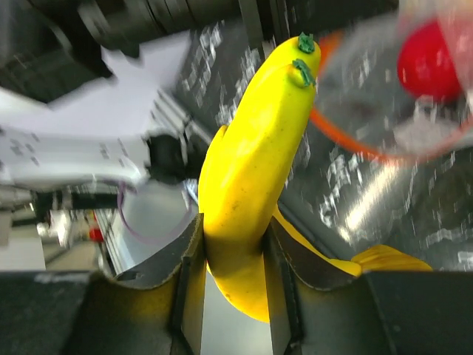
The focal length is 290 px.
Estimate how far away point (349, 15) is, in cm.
19.5
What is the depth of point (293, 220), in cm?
44.1
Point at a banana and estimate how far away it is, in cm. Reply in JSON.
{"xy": [252, 151], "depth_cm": 9.2}
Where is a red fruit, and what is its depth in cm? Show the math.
Position in the image: (426, 69)
Edges: (413, 33), (436, 100)
Span in pixels = √((436 - 413)² + (100 - 33)²) = 71 px
True span ≈ 6.8 cm
Depth = focal length · true span / span in pixels = 290 · 6.8 / 71 = 27.8 cm
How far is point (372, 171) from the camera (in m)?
0.356
